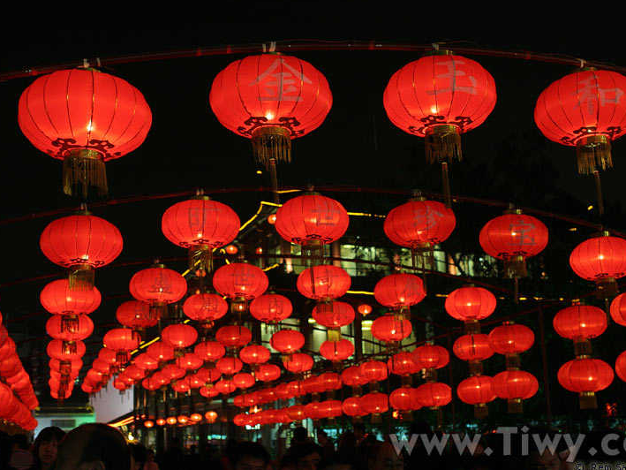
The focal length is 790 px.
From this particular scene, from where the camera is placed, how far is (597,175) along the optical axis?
19.6 ft

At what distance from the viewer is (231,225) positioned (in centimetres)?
828

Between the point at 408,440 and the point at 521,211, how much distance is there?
12.4 ft

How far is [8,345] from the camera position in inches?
541

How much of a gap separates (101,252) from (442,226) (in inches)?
136

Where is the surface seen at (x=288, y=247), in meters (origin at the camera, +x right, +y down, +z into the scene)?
(-1.02, 0.53, 32.68)

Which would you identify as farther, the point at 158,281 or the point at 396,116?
the point at 158,281

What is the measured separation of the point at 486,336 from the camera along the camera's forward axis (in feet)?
41.4

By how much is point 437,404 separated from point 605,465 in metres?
12.1

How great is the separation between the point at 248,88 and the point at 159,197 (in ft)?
13.0

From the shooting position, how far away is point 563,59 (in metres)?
5.71

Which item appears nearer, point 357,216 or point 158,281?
point 158,281

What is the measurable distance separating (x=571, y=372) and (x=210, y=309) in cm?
516

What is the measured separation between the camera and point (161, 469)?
7.38 meters

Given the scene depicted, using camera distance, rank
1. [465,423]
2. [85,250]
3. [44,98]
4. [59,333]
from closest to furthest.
[44,98], [85,250], [59,333], [465,423]

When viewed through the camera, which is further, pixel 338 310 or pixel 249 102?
pixel 338 310

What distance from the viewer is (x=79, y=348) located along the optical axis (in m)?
14.7

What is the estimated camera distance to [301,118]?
5.40m

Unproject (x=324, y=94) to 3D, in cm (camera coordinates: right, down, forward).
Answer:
(8, -96, 544)

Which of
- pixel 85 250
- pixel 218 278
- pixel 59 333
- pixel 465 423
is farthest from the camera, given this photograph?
pixel 465 423

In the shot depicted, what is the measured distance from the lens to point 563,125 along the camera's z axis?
5.70 meters

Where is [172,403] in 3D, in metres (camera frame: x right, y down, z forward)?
(-7.56, 9.06, 42.86)

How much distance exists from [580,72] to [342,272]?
16.2 ft
